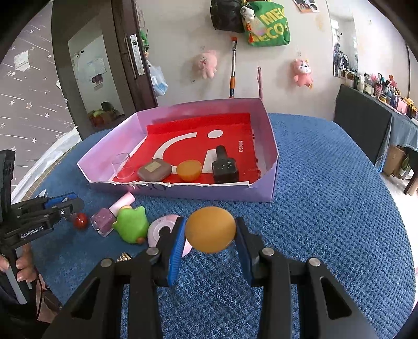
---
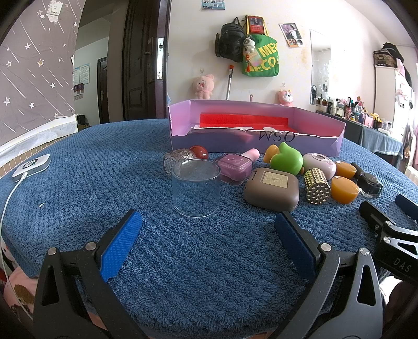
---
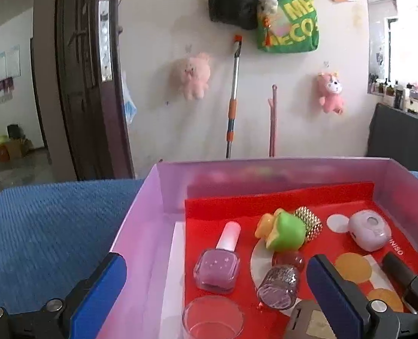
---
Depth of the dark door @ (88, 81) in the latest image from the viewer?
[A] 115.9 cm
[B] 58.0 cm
B
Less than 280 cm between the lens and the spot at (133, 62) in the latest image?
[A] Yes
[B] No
A
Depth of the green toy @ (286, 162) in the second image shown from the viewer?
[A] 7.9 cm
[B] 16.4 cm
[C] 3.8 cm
B
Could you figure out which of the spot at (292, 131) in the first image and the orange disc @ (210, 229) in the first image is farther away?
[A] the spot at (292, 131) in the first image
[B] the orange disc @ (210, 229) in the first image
A
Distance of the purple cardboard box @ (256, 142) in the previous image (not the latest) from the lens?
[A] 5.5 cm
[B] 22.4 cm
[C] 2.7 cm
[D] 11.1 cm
B
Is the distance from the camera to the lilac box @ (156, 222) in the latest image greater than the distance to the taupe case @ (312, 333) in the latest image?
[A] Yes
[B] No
A
